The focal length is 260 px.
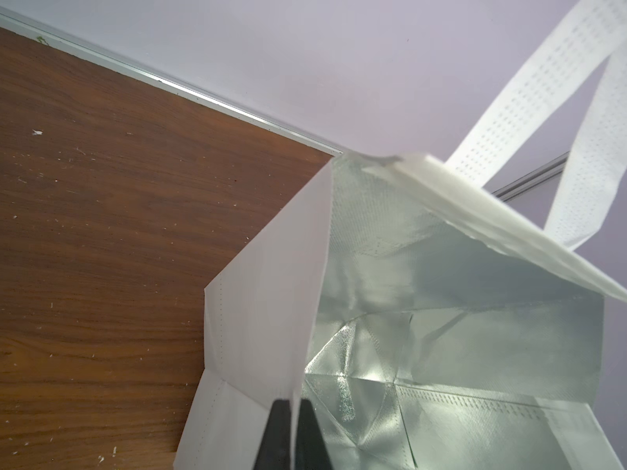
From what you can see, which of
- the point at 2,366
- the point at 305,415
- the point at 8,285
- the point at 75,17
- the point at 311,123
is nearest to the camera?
the point at 305,415

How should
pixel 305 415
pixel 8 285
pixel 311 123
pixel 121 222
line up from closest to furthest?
pixel 305 415, pixel 8 285, pixel 121 222, pixel 311 123

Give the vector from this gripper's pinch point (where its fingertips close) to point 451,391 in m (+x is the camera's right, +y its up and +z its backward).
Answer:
(0.137, -0.083, -0.161)

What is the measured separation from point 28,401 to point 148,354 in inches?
3.74

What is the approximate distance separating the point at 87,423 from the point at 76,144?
291 millimetres

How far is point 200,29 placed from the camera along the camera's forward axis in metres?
0.38

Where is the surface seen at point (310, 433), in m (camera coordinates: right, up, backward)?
(-0.001, -0.052, -0.072)

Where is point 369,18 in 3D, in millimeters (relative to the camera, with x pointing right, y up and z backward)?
(77, 285, -395)

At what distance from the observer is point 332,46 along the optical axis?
420 millimetres

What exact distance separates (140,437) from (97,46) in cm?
48.4

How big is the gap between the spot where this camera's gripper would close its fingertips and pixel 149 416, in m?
0.24

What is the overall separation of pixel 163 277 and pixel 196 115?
10.13 inches

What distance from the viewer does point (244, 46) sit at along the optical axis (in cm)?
40.7

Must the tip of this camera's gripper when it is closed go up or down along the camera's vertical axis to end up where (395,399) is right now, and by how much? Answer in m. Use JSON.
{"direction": "down", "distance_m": 0.118}

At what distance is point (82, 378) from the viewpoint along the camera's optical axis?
22.5 cm

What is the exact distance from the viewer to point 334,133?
21.95 inches

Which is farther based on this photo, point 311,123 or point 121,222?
point 311,123

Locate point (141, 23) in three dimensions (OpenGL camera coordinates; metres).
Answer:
(-0.245, 0.280, -0.368)

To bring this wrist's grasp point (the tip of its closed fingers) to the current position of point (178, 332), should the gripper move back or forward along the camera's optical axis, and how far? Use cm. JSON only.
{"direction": "forward", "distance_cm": 19.1}

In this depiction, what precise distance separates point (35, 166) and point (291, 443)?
1.266ft

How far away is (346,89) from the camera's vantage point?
1.584ft

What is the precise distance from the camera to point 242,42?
40.4cm

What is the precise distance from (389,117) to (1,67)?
0.57 m

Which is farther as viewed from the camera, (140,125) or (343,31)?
(343,31)

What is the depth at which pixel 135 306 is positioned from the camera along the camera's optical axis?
27.1 cm

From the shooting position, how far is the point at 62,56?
33.8 centimetres

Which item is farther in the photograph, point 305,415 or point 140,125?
point 140,125
